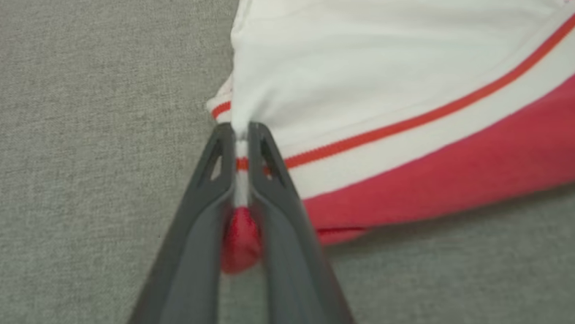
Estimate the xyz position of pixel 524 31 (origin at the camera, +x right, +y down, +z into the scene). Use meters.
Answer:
(0.096, -0.053, 0.155)

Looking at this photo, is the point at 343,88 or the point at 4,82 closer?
the point at 343,88

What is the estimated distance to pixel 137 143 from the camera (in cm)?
14.1

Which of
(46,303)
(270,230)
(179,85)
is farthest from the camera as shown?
(179,85)

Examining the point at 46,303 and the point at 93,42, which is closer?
the point at 46,303

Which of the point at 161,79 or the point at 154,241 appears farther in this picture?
the point at 161,79

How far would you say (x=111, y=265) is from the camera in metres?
0.119

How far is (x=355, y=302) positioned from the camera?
0.120 meters

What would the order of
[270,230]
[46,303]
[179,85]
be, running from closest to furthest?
[270,230] → [46,303] → [179,85]

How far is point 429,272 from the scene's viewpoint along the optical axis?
0.408 ft

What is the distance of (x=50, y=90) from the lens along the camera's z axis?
0.154 metres

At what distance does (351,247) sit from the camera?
127mm

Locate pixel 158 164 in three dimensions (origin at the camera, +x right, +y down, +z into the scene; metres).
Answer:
(-0.050, 0.001, 0.137)

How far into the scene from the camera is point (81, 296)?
0.115m

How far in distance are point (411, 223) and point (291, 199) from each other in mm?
65

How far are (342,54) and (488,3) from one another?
0.068 m

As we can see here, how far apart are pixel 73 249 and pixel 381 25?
0.151 m

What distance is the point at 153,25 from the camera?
0.582ft

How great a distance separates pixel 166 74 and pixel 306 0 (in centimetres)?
7.4

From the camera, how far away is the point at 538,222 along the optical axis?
0.133 m

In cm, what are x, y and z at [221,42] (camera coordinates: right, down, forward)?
(-3.2, -5.9, 17.0)

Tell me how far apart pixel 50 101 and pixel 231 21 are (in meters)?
0.097

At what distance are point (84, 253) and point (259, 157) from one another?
0.253 feet
